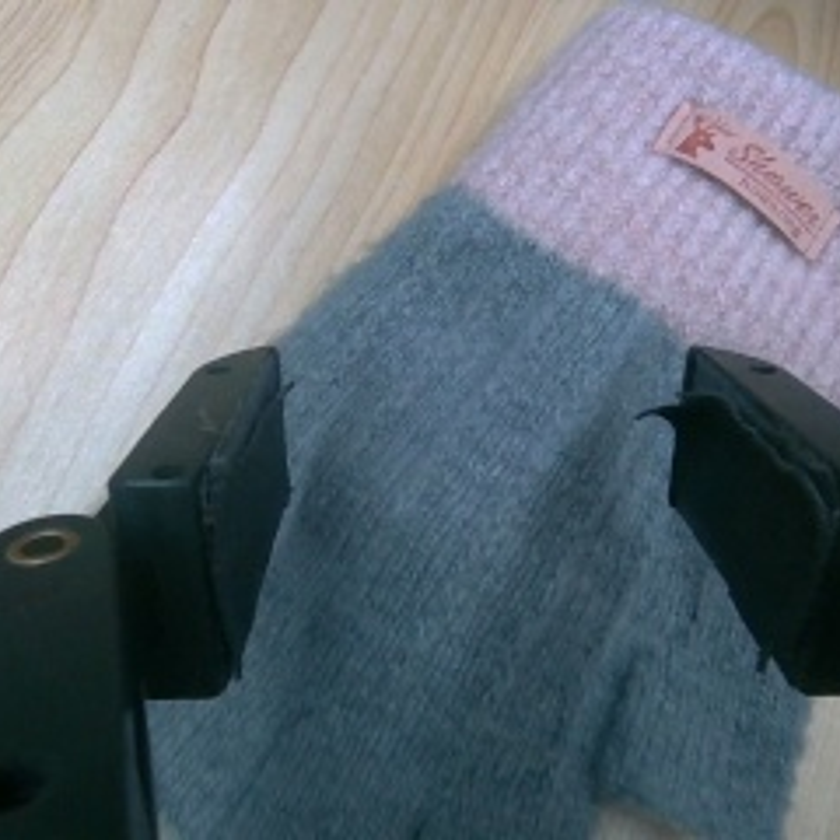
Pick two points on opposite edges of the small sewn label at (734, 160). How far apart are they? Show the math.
Actual size ≈ 3.1 cm
Opposite edges: (672, 116), (832, 230)
Size in the image = √((832 − 672)² + (230 − 116)²) = 196 px
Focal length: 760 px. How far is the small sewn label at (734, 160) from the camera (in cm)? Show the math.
Distance from the camera = focal length × actual size ÷ size in the image = 760 × 3.1 ÷ 196 = 12.0 cm
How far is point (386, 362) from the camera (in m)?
0.120
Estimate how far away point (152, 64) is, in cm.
16.1
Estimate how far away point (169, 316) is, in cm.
14.3
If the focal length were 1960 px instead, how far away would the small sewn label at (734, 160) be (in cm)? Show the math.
Distance from the camera = focal length × actual size ÷ size in the image = 1960 × 3.1 ÷ 196 = 31.0 cm
